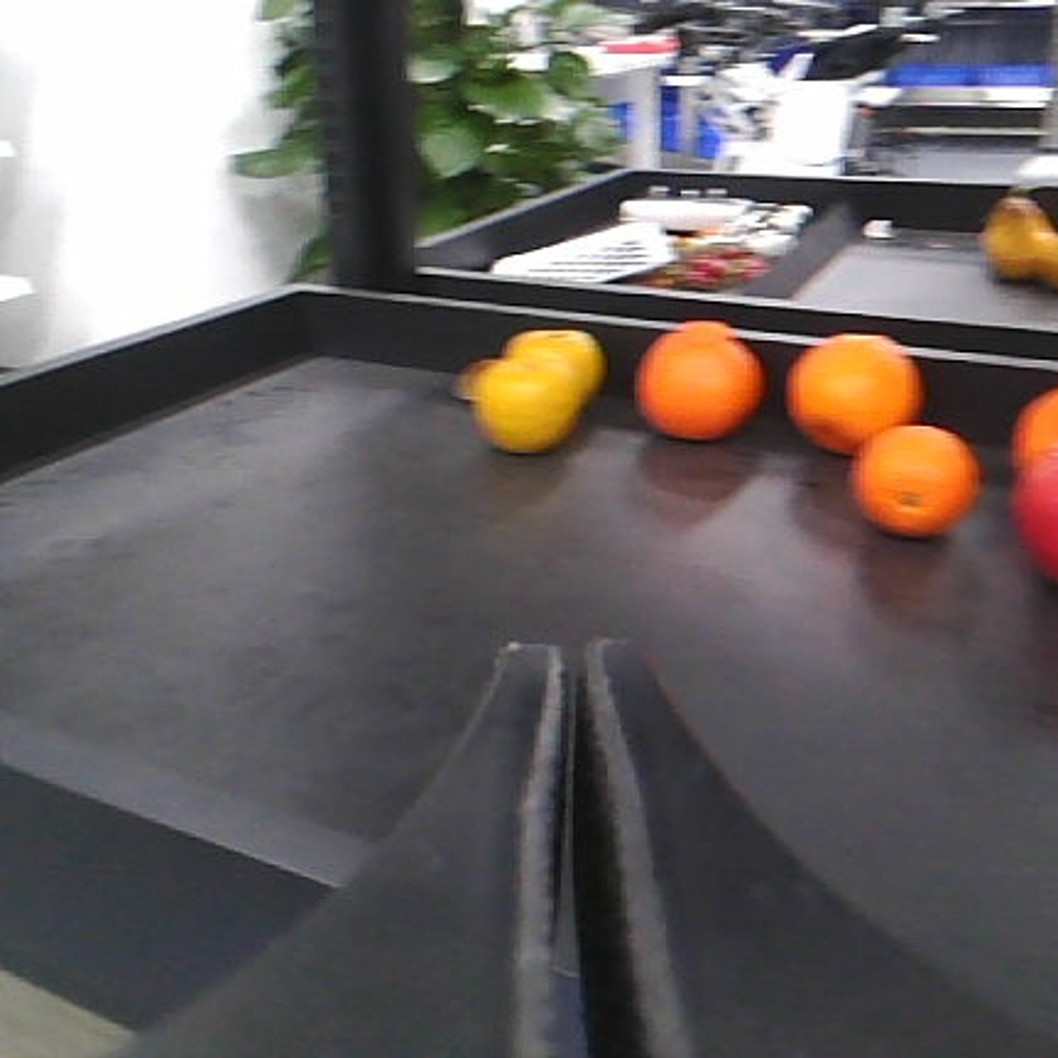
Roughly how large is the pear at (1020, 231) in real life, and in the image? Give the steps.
Actual span ≈ 9.4 cm
Edge pixels: (999, 276), (1035, 203)
Apparent span = √((1035 - 999)² + (276 - 203)²) = 81 px
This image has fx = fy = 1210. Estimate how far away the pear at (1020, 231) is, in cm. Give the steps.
Distance from the camera = focal length × actual span / apparent span = 1210 × 9.4 / 81 = 140.4 cm
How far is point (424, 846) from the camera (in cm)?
8.1
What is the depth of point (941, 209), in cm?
171.3
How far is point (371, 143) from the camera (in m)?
1.211
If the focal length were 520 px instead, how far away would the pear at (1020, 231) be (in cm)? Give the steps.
Distance from the camera = focal length × actual span / apparent span = 520 × 9.4 / 81 = 60.3 cm
